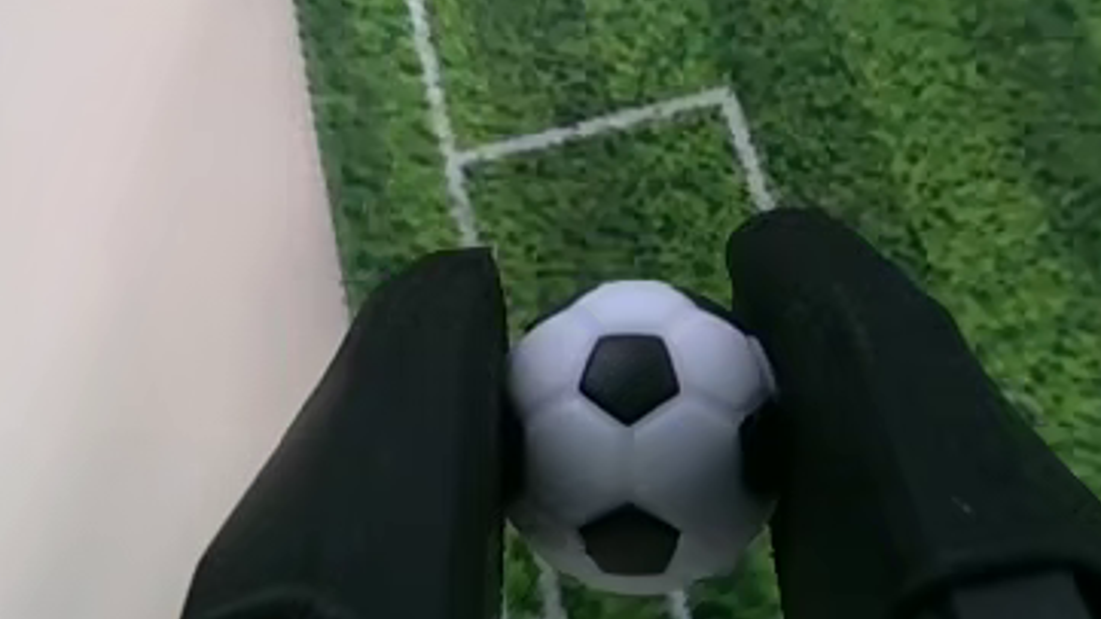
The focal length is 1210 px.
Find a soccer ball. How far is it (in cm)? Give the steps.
Pixel: (641, 431)
Endpoints: (639, 593), (645, 282)
Size in the image = √((645 − 639)² + (593 − 282)²) = 311 px
Actual size ≈ 2.2 cm
Distance from the camera = focal length × actual size ÷ size in the image = 1210 × 2.2 ÷ 311 = 8.6 cm
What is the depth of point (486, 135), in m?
0.135
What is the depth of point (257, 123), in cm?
14.0
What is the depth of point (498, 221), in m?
0.131
